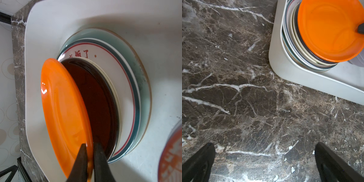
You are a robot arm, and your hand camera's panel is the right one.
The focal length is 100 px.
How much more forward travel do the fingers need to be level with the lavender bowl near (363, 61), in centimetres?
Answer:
around 21.1 cm
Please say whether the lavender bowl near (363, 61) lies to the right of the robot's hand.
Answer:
yes
